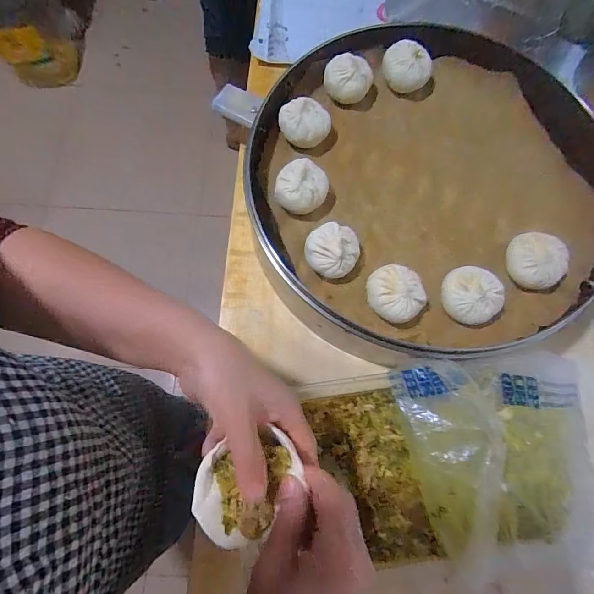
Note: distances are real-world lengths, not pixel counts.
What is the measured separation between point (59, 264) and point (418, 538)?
371 millimetres

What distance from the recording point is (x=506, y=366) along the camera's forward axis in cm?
35.2

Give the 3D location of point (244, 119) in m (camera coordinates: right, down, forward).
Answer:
(-0.069, -0.236, 0.483)

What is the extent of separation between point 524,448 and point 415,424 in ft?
0.342

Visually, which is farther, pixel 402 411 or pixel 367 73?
pixel 367 73

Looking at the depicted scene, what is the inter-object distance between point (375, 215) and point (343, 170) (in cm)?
7.2

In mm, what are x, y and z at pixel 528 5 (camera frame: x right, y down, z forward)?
(321, -404, 503)

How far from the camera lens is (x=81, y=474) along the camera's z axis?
0.238 metres

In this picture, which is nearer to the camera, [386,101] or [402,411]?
[402,411]

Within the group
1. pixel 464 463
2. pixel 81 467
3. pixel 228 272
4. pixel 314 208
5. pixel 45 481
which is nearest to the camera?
pixel 45 481

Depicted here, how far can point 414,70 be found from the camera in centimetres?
46.2

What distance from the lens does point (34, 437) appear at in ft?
0.691

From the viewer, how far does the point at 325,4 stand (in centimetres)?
61.5

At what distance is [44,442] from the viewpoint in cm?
21.5

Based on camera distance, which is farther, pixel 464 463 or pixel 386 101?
pixel 386 101

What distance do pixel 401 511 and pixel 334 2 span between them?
749 mm

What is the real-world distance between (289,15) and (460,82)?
0.323 m

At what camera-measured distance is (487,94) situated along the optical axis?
1.585 ft

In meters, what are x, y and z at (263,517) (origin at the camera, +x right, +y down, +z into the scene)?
(-0.022, 0.147, 0.242)

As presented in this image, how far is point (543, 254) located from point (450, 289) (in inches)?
4.16

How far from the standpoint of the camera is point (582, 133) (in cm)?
43.7

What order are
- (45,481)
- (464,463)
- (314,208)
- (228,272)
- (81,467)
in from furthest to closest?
(228,272) → (314,208) → (464,463) → (81,467) → (45,481)

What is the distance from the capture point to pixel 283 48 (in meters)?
0.609
